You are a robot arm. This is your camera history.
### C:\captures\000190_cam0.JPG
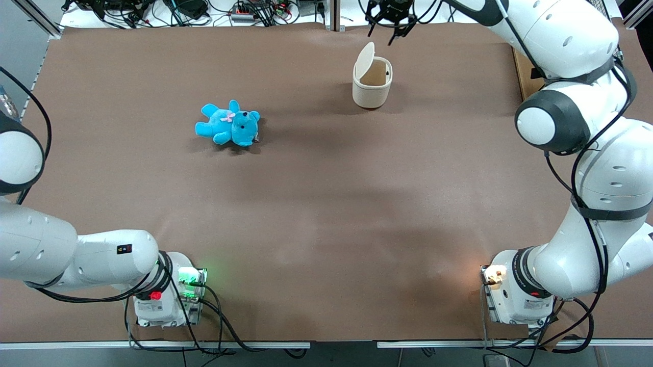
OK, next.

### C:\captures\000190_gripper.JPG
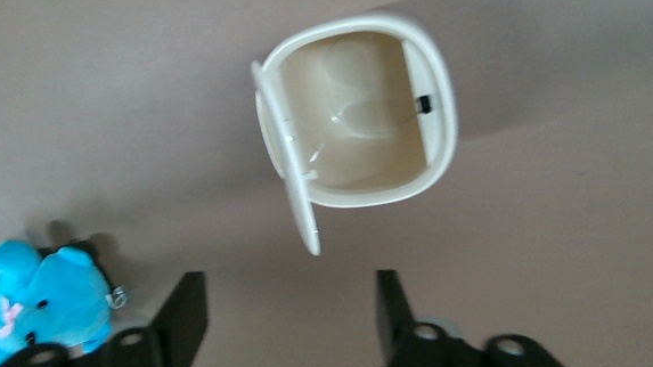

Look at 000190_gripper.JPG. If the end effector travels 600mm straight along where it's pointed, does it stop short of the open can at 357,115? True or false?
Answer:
false
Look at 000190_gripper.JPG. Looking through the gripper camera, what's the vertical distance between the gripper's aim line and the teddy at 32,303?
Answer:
A correction of 169mm down.
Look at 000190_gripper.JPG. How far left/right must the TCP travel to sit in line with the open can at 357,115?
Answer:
Just about 40mm to the right.
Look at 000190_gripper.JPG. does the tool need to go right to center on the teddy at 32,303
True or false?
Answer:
false
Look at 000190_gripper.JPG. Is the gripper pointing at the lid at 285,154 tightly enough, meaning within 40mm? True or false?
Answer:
true
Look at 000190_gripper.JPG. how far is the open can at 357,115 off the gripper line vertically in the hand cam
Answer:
The open can at 357,115 is 32mm up.
